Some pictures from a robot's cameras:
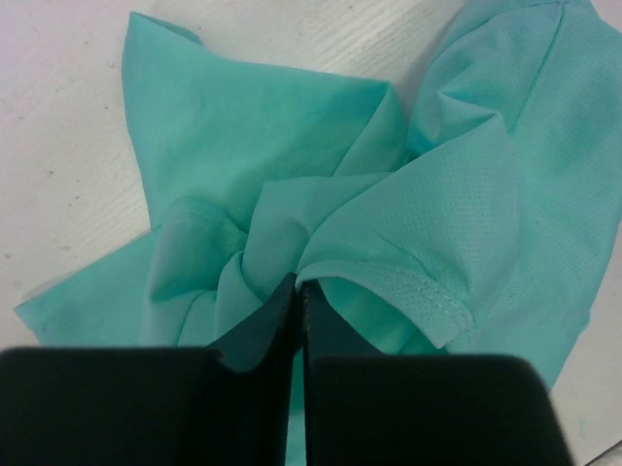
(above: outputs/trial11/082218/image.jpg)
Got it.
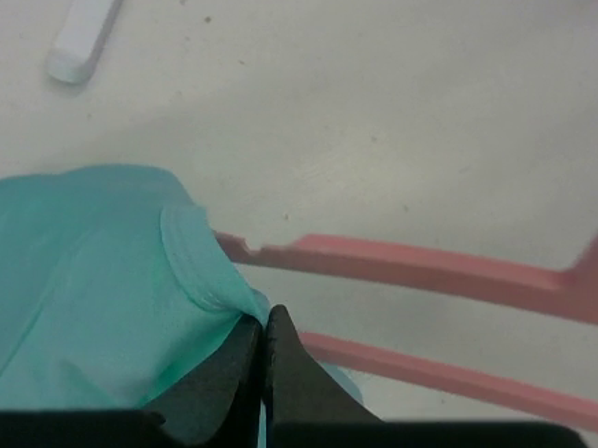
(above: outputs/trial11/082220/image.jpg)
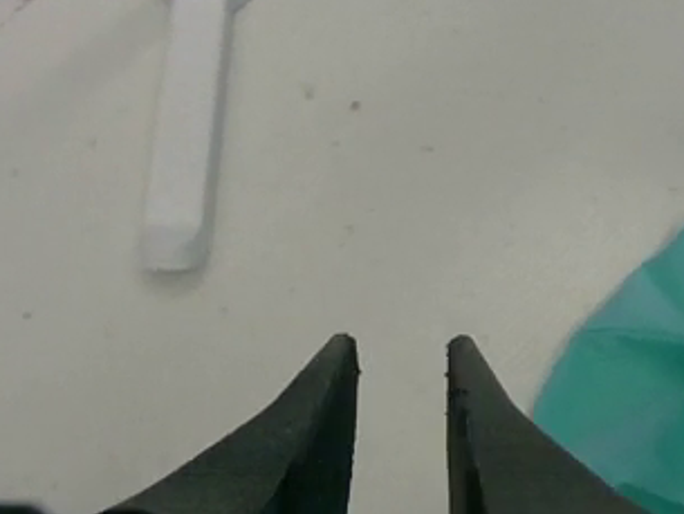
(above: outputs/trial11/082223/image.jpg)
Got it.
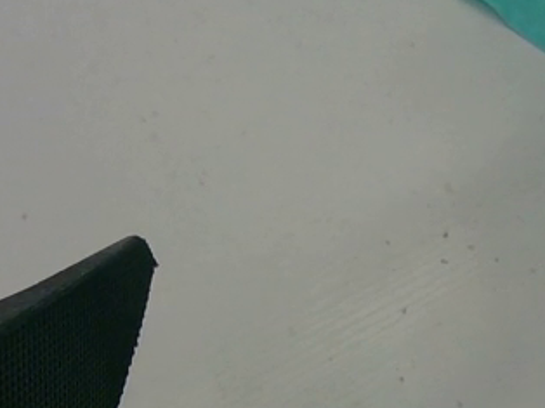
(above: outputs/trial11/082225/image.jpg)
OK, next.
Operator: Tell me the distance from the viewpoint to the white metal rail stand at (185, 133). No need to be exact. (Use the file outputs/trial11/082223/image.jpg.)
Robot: 46cm
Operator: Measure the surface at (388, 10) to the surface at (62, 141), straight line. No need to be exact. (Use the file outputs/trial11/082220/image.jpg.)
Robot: 30cm
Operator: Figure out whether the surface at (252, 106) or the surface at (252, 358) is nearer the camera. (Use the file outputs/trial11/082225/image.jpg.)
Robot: the surface at (252, 358)
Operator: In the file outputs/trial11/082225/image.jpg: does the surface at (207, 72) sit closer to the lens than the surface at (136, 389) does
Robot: nope
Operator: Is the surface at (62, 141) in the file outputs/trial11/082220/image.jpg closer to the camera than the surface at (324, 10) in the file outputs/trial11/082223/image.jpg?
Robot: yep
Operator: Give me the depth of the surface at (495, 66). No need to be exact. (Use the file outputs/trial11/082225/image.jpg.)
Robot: 42cm
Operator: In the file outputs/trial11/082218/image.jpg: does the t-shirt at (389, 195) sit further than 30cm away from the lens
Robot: nope
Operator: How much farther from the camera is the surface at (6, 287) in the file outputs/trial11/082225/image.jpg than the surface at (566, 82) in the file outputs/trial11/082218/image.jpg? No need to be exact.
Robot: 27cm
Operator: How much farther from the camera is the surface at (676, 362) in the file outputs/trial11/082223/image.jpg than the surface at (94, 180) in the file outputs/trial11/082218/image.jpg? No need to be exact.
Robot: 20cm
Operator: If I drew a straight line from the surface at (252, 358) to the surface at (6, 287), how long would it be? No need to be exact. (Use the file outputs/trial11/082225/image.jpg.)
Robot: 14cm
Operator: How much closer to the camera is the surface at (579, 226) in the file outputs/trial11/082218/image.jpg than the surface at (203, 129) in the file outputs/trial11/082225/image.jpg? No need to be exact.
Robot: 29cm
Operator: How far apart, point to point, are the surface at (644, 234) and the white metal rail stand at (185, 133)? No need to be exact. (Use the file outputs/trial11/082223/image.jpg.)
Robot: 24cm
